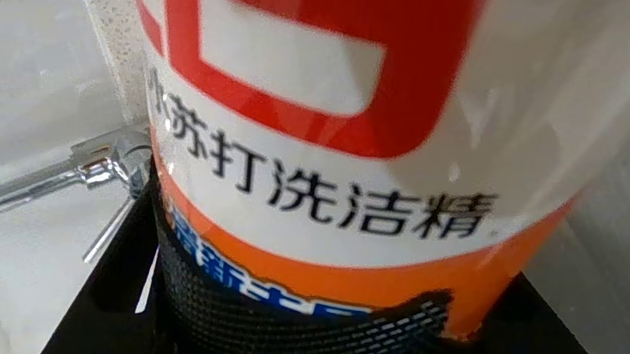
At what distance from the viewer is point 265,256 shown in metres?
0.065

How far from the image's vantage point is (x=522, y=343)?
0.286ft

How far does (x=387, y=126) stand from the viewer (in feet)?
0.174

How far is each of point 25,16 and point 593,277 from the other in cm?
54.0

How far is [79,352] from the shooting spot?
0.245 ft

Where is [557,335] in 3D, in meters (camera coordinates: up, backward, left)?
(-0.027, -0.090, -0.040)

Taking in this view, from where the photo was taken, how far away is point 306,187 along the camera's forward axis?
0.058m

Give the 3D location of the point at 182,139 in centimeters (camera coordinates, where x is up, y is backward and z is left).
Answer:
(0.5, -6.1, 1.6)

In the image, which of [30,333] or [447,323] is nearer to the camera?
[447,323]

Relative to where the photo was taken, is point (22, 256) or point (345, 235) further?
point (22, 256)

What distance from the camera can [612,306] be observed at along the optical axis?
0.436m

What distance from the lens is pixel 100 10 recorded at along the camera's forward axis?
46.2 centimetres

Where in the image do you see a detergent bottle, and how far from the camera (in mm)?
[341, 96], 51 mm

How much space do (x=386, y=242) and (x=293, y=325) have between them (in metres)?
0.019

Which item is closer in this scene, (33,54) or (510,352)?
(510,352)

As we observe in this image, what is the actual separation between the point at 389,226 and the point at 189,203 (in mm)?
26

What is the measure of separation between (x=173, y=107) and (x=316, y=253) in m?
0.025

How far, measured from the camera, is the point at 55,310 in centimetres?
55.5
